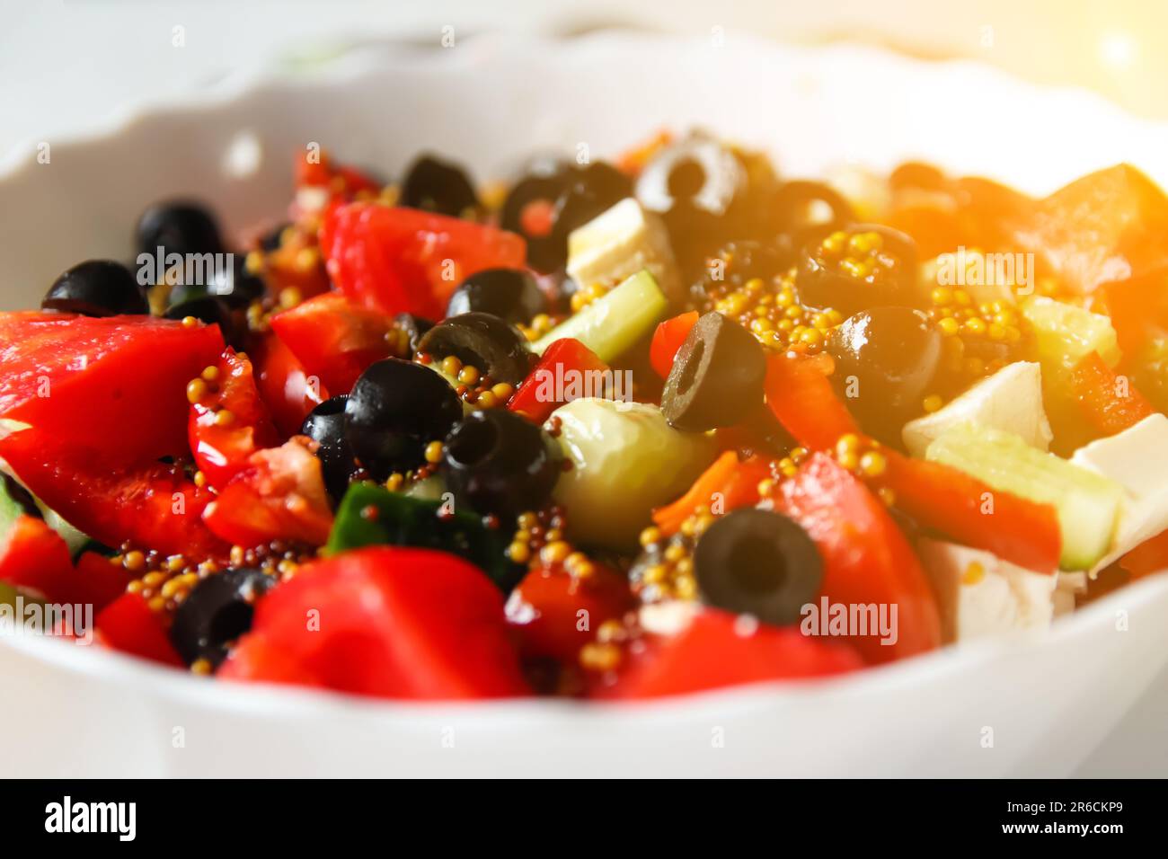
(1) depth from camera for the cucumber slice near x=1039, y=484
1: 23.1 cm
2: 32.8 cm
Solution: 1
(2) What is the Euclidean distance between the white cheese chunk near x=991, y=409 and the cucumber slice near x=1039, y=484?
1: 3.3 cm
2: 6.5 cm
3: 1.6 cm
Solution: 3
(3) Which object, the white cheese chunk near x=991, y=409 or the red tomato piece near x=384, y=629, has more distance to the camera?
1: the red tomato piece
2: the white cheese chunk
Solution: 2
